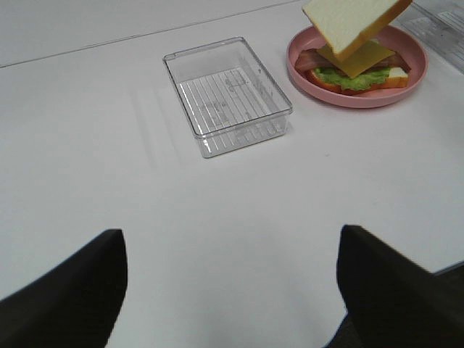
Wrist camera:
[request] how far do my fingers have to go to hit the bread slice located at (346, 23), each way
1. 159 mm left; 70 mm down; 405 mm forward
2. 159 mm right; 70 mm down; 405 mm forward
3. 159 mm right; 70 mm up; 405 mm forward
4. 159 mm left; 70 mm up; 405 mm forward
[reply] 3
